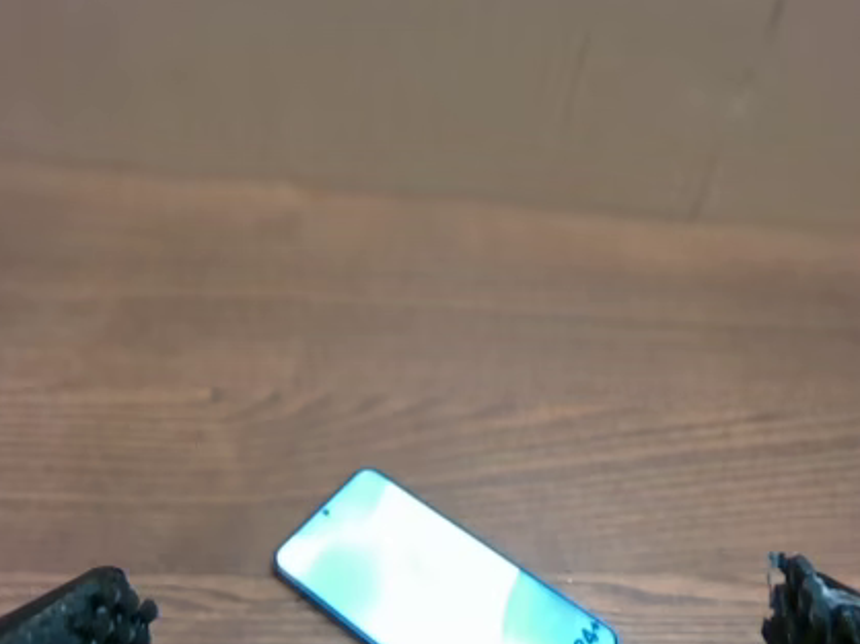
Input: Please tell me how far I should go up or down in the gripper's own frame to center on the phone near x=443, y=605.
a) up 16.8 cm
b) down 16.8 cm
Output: b)
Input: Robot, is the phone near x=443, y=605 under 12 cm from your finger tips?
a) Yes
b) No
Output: b)
